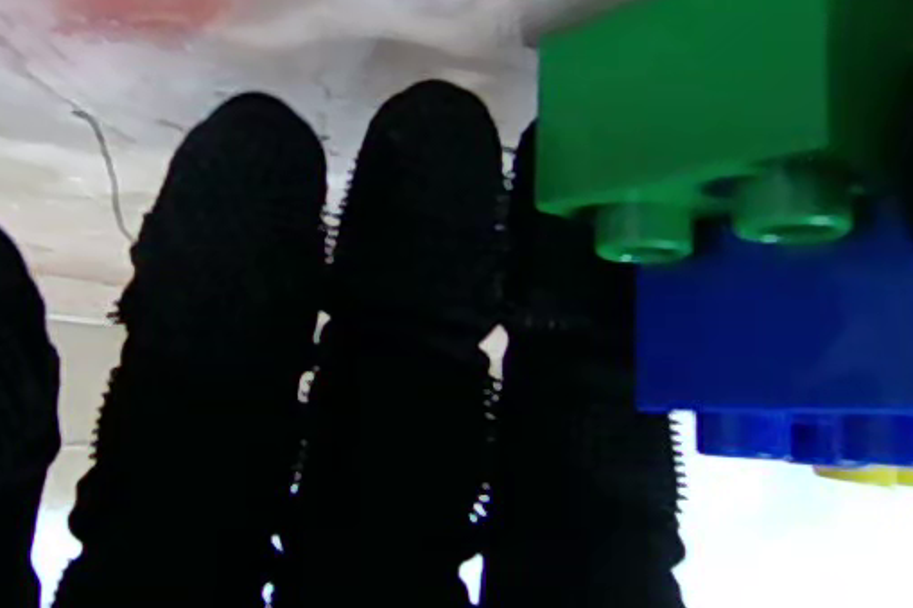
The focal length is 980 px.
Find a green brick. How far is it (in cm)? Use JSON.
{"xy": [714, 92], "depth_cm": 8.4}
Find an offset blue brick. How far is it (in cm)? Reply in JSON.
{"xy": [811, 343], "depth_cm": 8.9}
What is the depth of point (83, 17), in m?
0.11
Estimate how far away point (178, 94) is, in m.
0.13
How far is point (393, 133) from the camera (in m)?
0.10
